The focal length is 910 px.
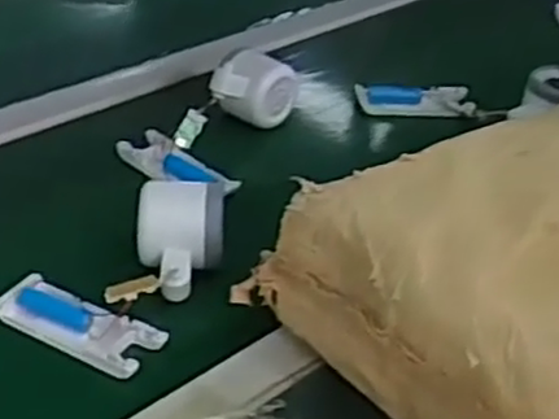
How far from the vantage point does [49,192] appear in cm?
67.9

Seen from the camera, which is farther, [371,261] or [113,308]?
[113,308]

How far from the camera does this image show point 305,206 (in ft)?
1.685

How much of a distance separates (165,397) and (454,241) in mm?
190

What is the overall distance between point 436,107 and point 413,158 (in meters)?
0.305

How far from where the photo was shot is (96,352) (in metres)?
0.540

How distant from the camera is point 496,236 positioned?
451 millimetres

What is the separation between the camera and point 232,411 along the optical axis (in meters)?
0.511

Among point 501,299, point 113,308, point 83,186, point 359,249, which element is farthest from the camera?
point 83,186

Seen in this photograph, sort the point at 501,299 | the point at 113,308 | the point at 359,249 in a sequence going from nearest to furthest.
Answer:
the point at 501,299, the point at 359,249, the point at 113,308

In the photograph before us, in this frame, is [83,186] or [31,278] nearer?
[31,278]

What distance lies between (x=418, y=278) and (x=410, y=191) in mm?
53

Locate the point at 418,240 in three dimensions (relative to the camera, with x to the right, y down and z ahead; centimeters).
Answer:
(7.2, 1.6, 46.8)

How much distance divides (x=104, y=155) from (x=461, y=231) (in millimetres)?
346

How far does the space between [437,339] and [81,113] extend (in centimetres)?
42.5

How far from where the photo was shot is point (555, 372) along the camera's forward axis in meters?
0.402

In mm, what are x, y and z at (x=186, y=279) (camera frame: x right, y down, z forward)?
(-59, 44, 574)

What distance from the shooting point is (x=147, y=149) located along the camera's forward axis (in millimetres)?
721

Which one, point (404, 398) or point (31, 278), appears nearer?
point (404, 398)

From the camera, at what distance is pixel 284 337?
21.97 inches

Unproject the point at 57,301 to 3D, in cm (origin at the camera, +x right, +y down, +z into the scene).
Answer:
(-13.6, 5.7, 56.2)

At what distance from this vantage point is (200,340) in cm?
55.9

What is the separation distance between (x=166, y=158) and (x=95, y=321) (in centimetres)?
18.6
